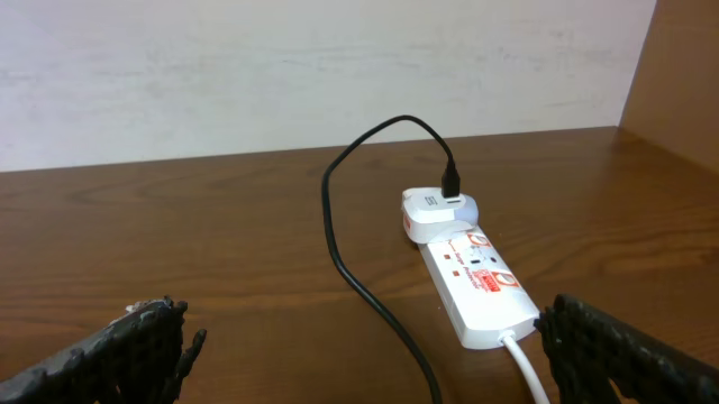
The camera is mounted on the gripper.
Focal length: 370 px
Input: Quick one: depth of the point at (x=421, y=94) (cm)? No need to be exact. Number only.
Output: 60
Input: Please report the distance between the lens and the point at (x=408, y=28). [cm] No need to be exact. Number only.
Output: 54
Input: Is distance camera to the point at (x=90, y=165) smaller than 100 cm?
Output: yes
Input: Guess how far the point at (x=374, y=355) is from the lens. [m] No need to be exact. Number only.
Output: 0.27
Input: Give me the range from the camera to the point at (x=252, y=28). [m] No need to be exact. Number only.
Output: 0.51
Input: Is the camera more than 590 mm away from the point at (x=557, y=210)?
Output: no
